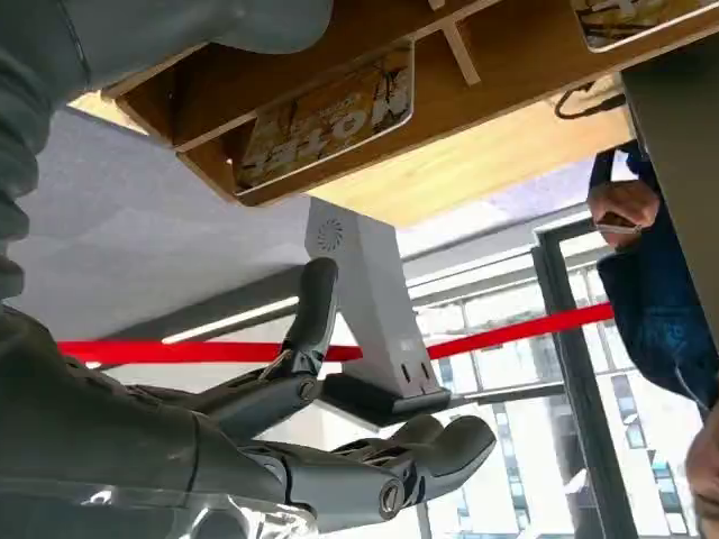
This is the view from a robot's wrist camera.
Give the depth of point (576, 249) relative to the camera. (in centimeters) 392.5
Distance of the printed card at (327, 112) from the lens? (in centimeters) 13.9
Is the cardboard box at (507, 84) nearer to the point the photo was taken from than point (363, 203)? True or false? True.
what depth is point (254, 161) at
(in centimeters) 14.4
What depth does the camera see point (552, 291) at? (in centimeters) 391.8
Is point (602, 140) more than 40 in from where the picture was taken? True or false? False.
